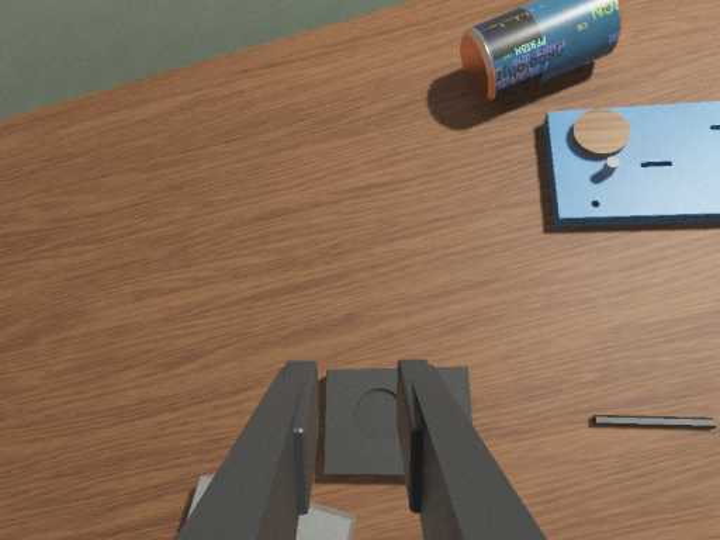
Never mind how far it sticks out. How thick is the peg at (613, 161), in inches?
approximately 0.4 inches
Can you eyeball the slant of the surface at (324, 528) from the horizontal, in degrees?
approximately 0 degrees
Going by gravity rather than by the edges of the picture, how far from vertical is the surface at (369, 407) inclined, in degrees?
approximately 90 degrees
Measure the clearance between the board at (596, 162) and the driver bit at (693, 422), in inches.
approximately 5.9 inches
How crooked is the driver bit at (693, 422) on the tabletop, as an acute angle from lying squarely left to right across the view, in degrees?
approximately 2 degrees
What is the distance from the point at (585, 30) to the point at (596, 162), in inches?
approximately 4.3 inches
